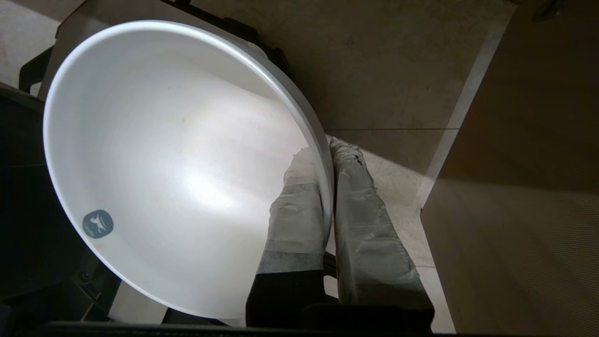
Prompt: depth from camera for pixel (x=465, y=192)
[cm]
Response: That's 44.9 cm.

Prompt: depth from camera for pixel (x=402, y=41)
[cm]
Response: That's 58.5 cm.

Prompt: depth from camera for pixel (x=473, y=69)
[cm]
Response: That's 57.3 cm.

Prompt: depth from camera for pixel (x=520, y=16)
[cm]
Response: That's 46.0 cm.

